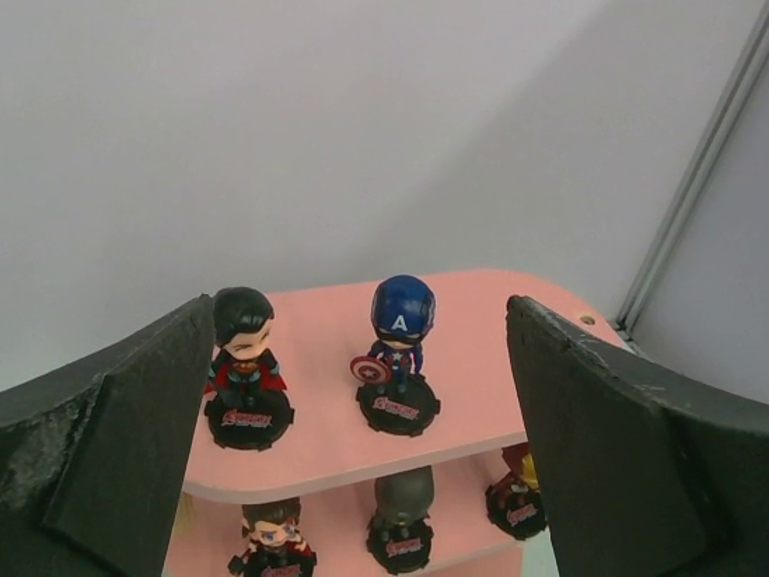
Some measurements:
<question>After going 5 cm forward, am I still short of the figurine near (250, 412)?</question>
<answer>Yes.</answer>
<question>What lateral offset do the fingertips have to make up to be aligned with the figurine near (250, 412) in cm? Just the number. Count right as positive.</question>
<answer>-7.5</answer>
<question>How big is the sideways gap from the hand to the blue-headed toy, and which way in cm? Just the number. Use signs: + is right.</question>
<answer>+2.7</answer>
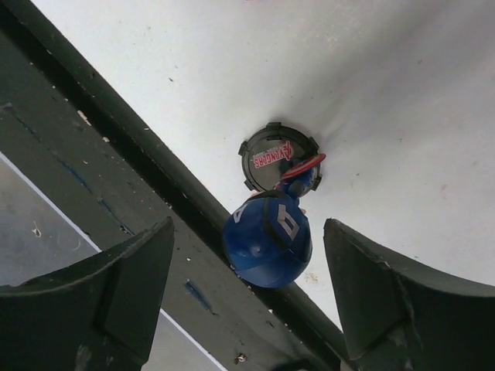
<question>What lateral offset do the fingertips have to make up to be aligned with the blue-headed toy in cm? Just the number. Positive means right.</question>
<answer>+0.8</answer>
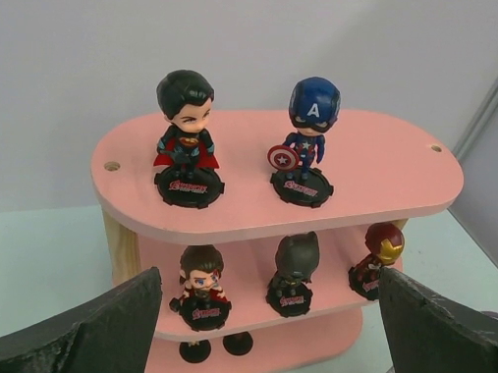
<question>What lateral offset do the fingertips have to make up to be aligned with the red-headed figurine near (383, 237) in cm? Just the number. Positive means right.</question>
<answer>+13.2</answer>
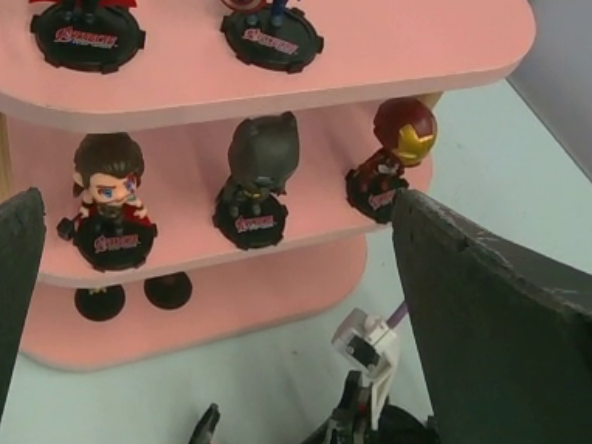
<question>What lateral offset do the fingertips have to make up to be aligned with the red-headed figurine near (405, 121) in cm? Just the number. Count right as positive.</question>
<answer>+13.4</answer>
